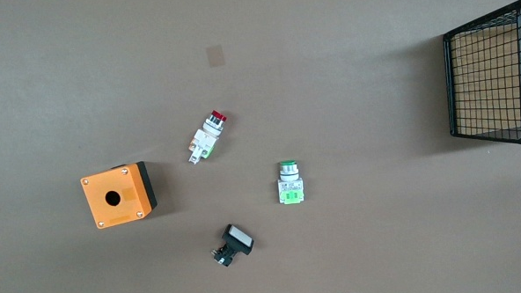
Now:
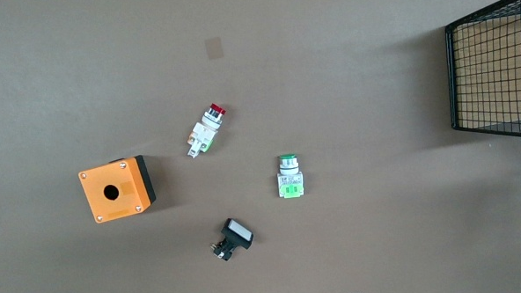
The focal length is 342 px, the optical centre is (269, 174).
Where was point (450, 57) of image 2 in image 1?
[448, 65]
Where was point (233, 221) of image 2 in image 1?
[234, 227]
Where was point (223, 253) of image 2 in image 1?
[223, 259]
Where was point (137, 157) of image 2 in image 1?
[139, 164]
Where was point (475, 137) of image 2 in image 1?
[474, 144]
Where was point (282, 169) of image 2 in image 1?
[283, 175]
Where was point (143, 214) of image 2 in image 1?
[145, 219]
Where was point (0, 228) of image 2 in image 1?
[2, 233]
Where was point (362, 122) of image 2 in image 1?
[361, 129]
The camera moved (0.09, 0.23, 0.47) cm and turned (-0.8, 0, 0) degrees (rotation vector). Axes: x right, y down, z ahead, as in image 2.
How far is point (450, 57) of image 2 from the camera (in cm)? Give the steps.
Same point in image 1: (448, 65)
Lens distortion: small
With the camera's turn undone = (448, 65) rotated by (0.8, 0, 0) degrees = (449, 60)
Shift in y = 60 - 57 = 3 px, too small to triangulate
Depth by eye: about 50.4 cm
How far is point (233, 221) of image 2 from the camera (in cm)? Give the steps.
Same point in image 1: (234, 227)
Lens distortion: small
With the camera's turn undone = (234, 227) rotated by (0.8, 0, 0) degrees = (234, 222)
Shift in x = 234 - 233 = 1 px, too small to triangulate
Depth by eye: about 54.3 cm
